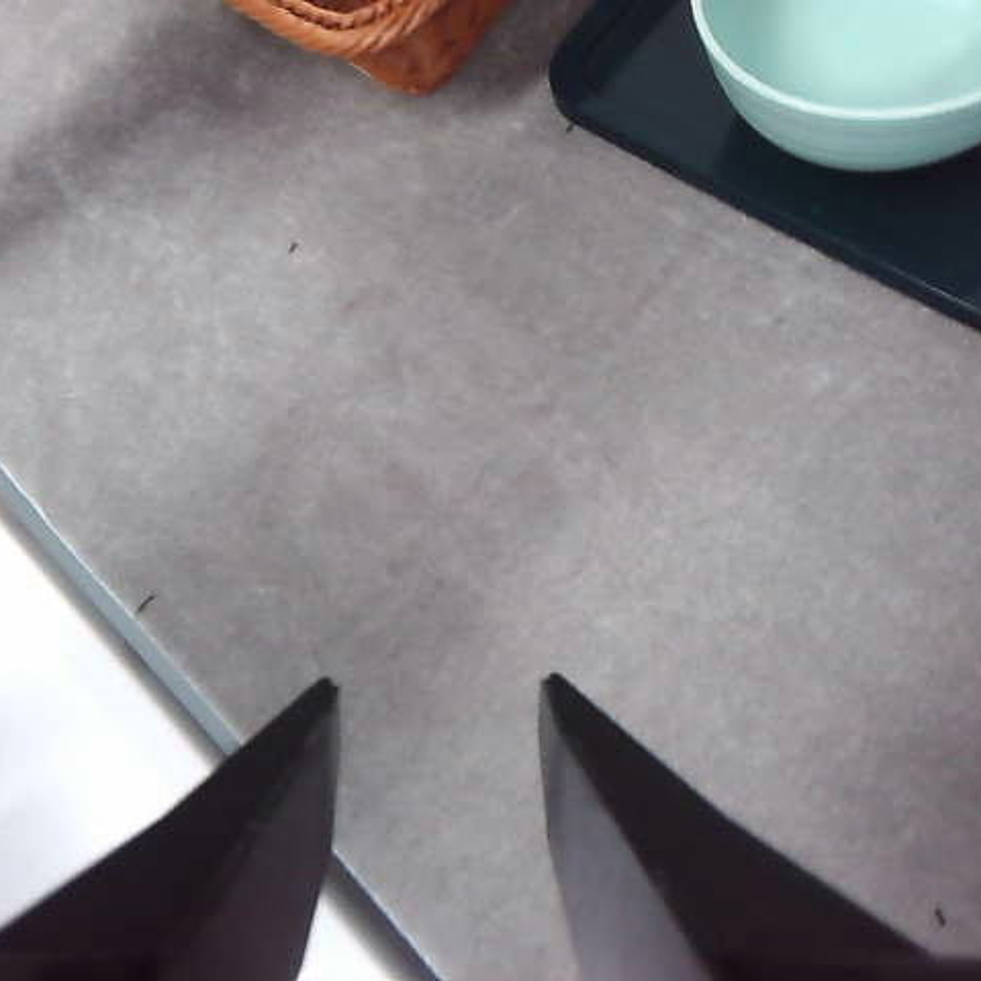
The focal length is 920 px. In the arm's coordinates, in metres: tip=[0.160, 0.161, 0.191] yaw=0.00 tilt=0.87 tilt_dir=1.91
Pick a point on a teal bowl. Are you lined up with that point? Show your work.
Teal bowl: at (853, 82)
Spot straight below the gripper: (643, 823)
Error right in the picture ≈ 0.096 m
Error up in the picture ≈ 0.243 m
Picture right, in the arm's axes = (cos(yaw), sin(yaw)) = (cos(0.00), sin(0.00)) = (1.000, 0.000)
Picture up, in the arm's axes = (-sin(yaw), cos(yaw)) = (0.000, 1.000)
Move = error right * picture right + error up * picture up = 0.096 * (1.000, 0.000) + 0.243 * (0.000, 1.000) = (0.096, 0.243) m
New position = tip + move = (0.160, 0.161) + (0.096, 0.243) = (0.256, 0.404) m
Distance to move = sqrt(0.096^2 + 0.243^2) = 0.261 m
Lined up (within 0.02 m)? 0.261 >= 0.02, so no
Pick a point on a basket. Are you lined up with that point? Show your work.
Basket: at (407, 41)
Spot straight below the gripper: (643, 823)
Error right in the picture ≈ -0.056 m
Error up in the picture ≈ 0.276 m
Picture right, in the arm's axes = (cos(yaw), sin(yaw)) = (cos(0.00), sin(0.00)) = (1.000, 0.000)
Picture up, in the arm's axes = (-sin(yaw), cos(yaw)) = (0.000, 1.000)
Move = error right * picture right + error up * picture up = -0.056 * (1.000, 0.000) + 0.276 * (0.000, 1.000) = (-0.056, 0.276) m
New position = tip + move = (0.160, 0.161) + (-0.056, 0.276) = (0.104, 0.437) m
Distance to move = sqrt((-0.056)^2 + 0.276^2) = 0.282 m
Lined up (within 0.02 m)? 0.282 >= 0.02, so no
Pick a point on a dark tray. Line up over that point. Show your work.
Dark tray: at (971, 234)
Spot straight below the gripper: (643, 823)
Error right in the picture ≈ 0.119 m
Error up in the picture ≈ 0.174 m
Picture right, in the arm's axes = (cos(yaw), sin(yaw)) = (cos(0.00), sin(0.00)) = (1.000, 0.000)
Picture up, in the arm's axes = (-sin(yaw), cos(yaw)) = (0.000, 1.000)
Move = error right * picture right + error up * picture up = 0.119 * (1.000, 0.000) + 0.174 * (0.000, 1.000) = (0.119, 0.174) m
New position = tip + move = (0.160, 0.161) + (0.119, 0.174) = (0.279, 0.335) m
Distance to move = sqrt(0.119^2 + 0.174^2) = 0.211 m
Already lined up (within 0.02 m)? 0.211 >= 0.02, so no
